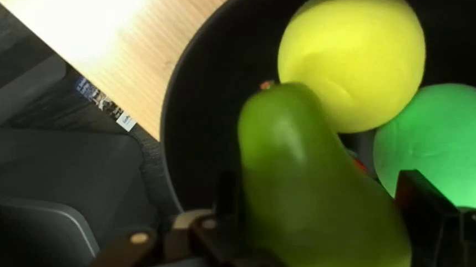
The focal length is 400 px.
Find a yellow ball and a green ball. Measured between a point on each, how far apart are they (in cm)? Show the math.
Yellow ball: at (354, 55), depth ≈ 14.8 cm
Green ball: at (449, 144), depth ≈ 17.0 cm
Gap in the image plane ≈ 5.4 cm
Depth gap = 17.0 − 14.8 = 2.2 cm
Straight-line distance = √(gap in the image plane² + depth gap²) = √(5.4² + 2.2²) = 5.8 cm
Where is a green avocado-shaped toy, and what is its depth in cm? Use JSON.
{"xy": [312, 188], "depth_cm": 13.9}
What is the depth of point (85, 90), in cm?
124.2
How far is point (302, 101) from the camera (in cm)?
14.6
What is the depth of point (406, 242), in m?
0.15
